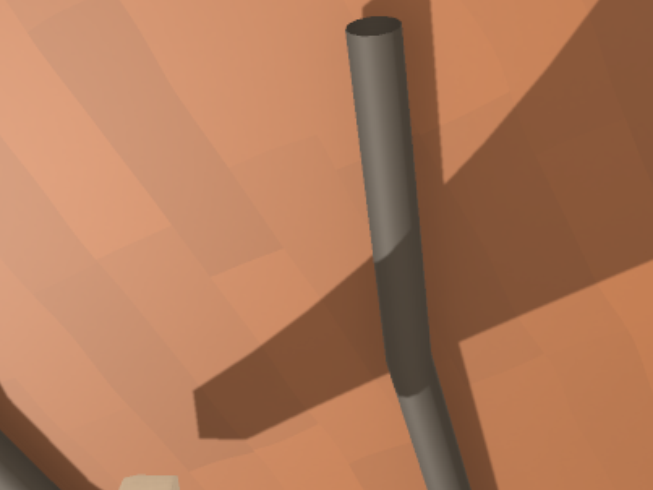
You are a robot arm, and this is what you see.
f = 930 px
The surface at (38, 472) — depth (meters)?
0.132 m
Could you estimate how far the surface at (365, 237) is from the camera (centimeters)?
10.9 cm
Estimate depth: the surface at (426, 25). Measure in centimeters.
9.3 cm
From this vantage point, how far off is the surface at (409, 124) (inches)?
3.8 in
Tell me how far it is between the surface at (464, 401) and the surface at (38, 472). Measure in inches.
2.3 in
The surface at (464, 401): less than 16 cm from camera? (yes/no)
Yes
